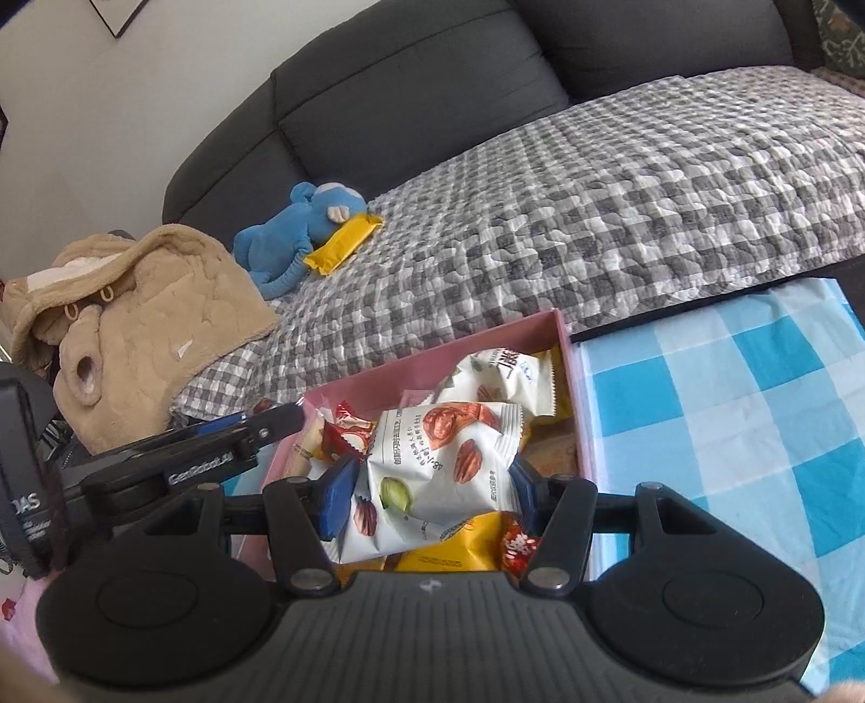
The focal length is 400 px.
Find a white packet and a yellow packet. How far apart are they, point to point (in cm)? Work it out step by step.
White packet: at (437, 462), depth ~ 12.4 cm
Yellow packet: at (358, 228), depth ~ 58.2 cm
Gap across the image ~ 26.5 cm
Depth gap = 58.2 - 12.4 = 45.8 cm
Straight-line distance = sqrt(gap across the image**2 + depth gap**2) = sqrt(26.5**2 + 45.8**2) = 52.9 cm
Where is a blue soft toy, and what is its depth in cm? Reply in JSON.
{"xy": [271, 250], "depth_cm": 67.9}
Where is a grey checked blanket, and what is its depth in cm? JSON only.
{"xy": [668, 191], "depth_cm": 26.3}
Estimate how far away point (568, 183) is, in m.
0.333
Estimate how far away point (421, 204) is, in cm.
58.3
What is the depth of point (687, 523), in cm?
6.9
